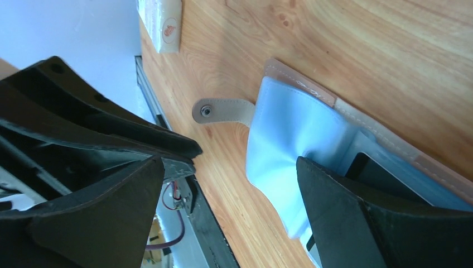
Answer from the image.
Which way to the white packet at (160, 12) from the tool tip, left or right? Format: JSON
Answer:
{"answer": "left"}
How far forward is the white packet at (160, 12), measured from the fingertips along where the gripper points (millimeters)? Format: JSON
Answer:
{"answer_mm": 194}
